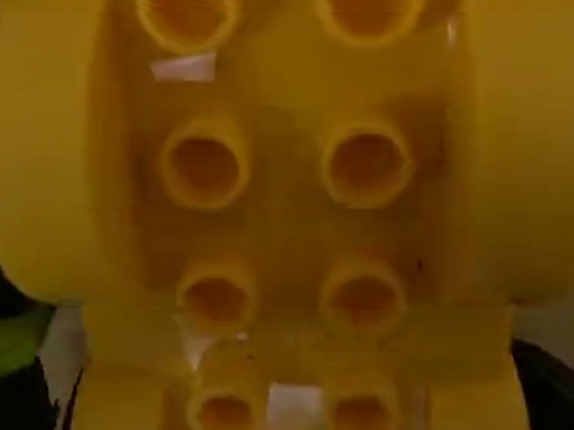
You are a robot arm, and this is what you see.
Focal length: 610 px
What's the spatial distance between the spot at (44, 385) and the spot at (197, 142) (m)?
~0.057 meters
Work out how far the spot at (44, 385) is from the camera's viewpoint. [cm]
~9.4 centimeters
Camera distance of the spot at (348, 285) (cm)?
~6.3 centimeters
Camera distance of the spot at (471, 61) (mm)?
~49 millimeters
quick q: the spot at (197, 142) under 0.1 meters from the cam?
yes
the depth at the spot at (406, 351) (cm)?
~7.0 centimeters
